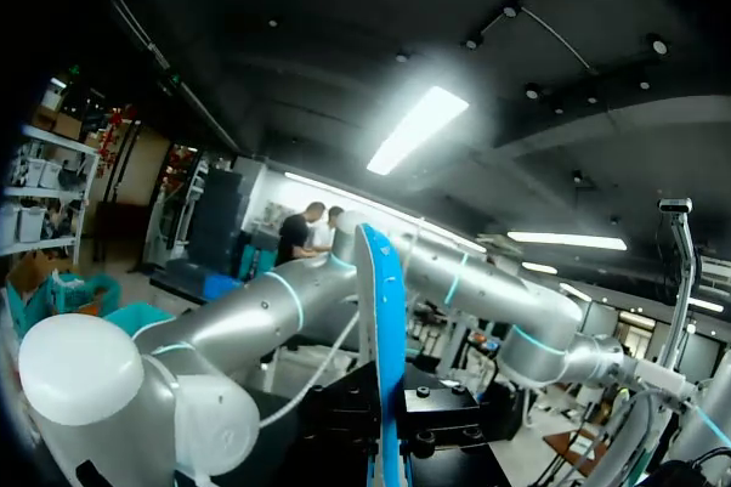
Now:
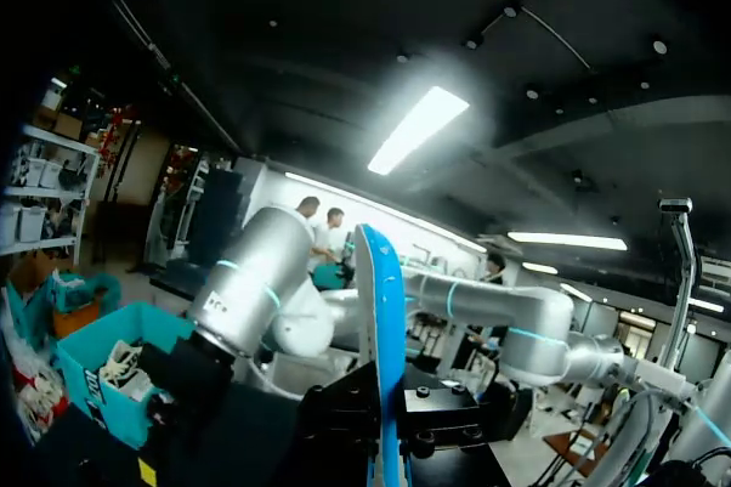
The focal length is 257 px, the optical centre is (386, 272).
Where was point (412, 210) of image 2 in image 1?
[411, 210]
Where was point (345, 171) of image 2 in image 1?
[344, 171]
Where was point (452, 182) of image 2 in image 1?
[451, 182]
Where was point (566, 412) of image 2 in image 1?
[566, 411]
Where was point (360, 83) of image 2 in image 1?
[359, 82]
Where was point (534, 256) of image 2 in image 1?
[534, 256]
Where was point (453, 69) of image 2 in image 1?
[452, 69]
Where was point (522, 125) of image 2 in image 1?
[522, 125]
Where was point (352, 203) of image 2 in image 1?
[352, 203]
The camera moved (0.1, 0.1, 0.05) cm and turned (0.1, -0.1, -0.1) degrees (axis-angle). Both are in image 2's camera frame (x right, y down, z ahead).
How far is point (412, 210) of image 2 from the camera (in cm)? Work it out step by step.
Same point in image 1: (411, 210)
Lens distortion: small
Corrected for the turn = (411, 210) rotated by (-0.1, 0.1, 0.1) degrees = (412, 211)
Disparity in y = 211 - 210 = 1 px, too small to triangulate
Depth by eye: about 465.3 cm
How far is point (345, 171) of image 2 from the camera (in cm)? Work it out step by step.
Same point in image 1: (344, 171)
Lens distortion: small
Corrected for the turn = (344, 171) rotated by (-0.1, 0.1, 0.1) degrees = (345, 171)
Disparity in x = 345 - 345 = 0 px, too small to triangulate
Depth by eye: about 440.7 cm
